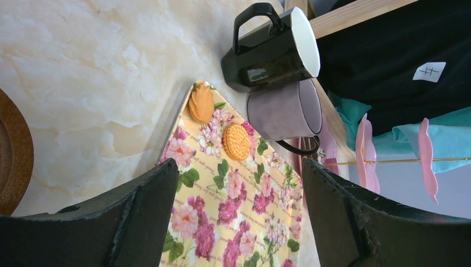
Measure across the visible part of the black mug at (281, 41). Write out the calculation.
Real span ≈ 11.2 cm
Endpoints: (226, 54), (313, 34)
Apparent span = √((313 − 226)² + (54 − 34)²) = 89 px
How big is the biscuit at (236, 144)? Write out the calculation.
Real span ≈ 4.6 cm
Endpoints: (236, 124), (236, 159)
Apparent span = 159 − 124 = 35 px
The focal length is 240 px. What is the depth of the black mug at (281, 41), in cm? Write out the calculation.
Depth = focal length × real span / apparent span = 240 × 11.2 / 89 = 30.2 cm
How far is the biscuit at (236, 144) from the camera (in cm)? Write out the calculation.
Depth = focal length × real span / apparent span = 240 × 4.6 / 35 = 31.5 cm
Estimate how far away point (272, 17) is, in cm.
24.7
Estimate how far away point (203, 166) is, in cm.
26.4
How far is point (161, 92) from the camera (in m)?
0.24
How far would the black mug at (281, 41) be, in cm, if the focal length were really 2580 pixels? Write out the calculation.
Depth = focal length × real span / apparent span = 2580 × 11.2 / 89 = 324.7 cm
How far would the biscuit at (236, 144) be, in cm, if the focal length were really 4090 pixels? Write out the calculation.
Depth = focal length × real span / apparent span = 4090 × 4.6 / 35 = 537.5 cm
